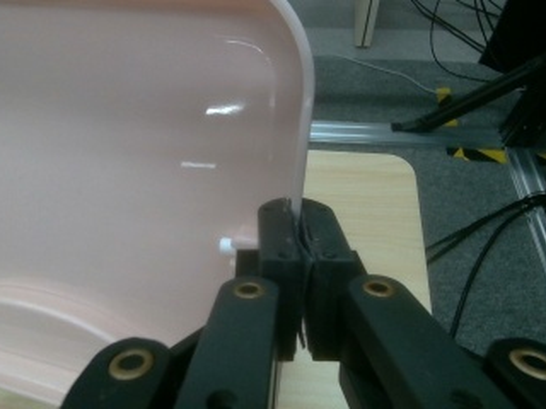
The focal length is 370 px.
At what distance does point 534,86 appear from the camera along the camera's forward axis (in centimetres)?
100.9

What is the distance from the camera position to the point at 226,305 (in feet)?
0.217

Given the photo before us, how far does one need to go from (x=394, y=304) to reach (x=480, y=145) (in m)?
1.257

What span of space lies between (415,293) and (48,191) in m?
0.268

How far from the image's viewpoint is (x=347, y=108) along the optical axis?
1.264 metres

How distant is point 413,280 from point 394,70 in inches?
48.05

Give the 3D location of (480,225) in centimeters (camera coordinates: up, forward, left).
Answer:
(-5.7, 100.9, -55.3)

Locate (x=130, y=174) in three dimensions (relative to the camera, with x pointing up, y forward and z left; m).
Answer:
(0.014, 0.173, 0.068)

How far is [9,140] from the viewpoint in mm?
177

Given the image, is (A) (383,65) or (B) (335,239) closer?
(B) (335,239)

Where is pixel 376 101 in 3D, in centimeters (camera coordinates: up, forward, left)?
(35.1, 127.4, -35.0)

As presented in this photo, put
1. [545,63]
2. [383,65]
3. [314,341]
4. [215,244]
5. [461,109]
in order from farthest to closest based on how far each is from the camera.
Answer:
[383,65] → [461,109] → [545,63] → [215,244] → [314,341]

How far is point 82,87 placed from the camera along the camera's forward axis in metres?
0.168

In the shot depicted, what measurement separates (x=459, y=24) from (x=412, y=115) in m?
0.539

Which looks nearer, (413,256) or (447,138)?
(413,256)

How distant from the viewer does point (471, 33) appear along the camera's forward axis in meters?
1.428

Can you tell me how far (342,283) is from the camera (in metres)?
0.078

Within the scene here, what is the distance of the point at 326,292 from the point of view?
3.10 inches

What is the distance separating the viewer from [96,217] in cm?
17.6

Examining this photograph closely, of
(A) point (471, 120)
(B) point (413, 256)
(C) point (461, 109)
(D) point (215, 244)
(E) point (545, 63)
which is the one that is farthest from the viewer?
(A) point (471, 120)

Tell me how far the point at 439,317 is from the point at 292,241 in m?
0.927

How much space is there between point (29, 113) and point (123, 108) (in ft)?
0.164

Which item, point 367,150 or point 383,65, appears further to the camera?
point 383,65
